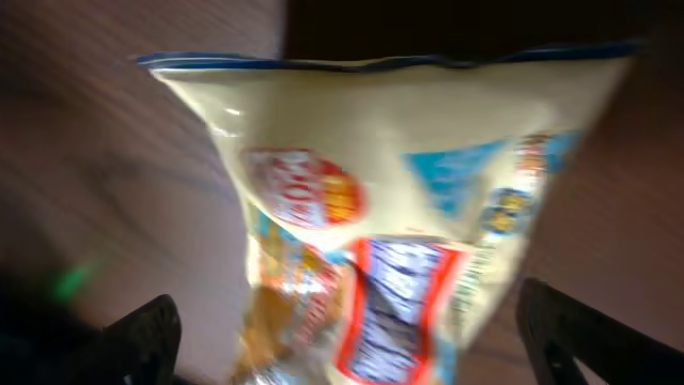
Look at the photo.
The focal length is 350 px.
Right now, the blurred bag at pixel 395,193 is 5 cm from the gripper tips.
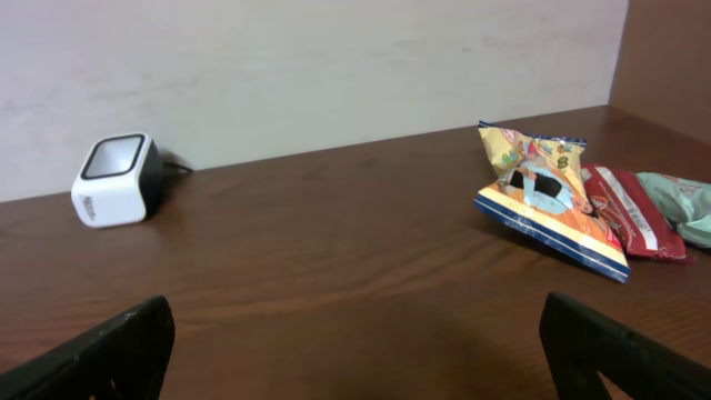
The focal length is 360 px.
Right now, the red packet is 37 cm from the gripper tips.
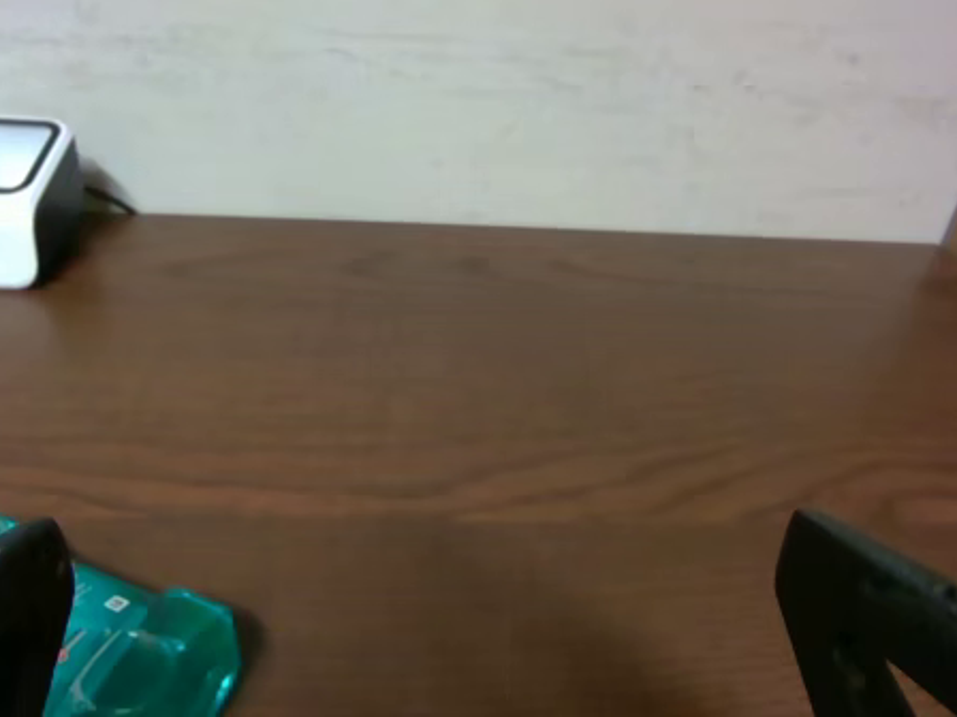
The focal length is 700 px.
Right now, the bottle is 18 cm from the gripper tips.
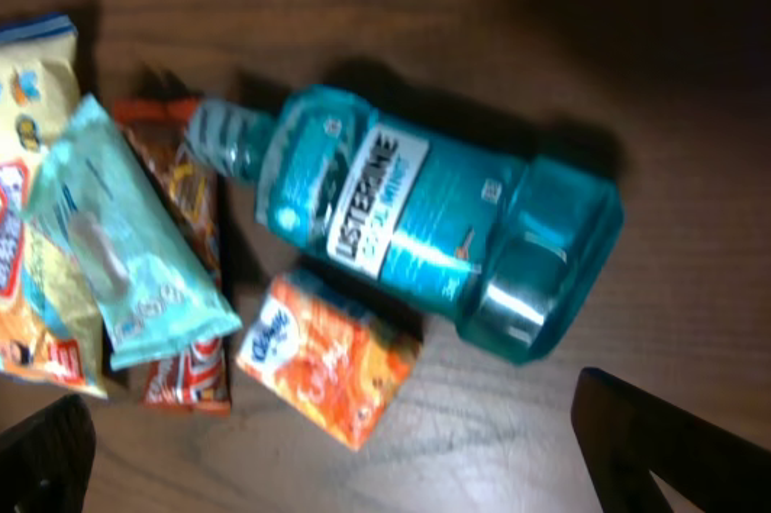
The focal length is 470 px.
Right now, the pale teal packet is 16 cm from the gripper tips.
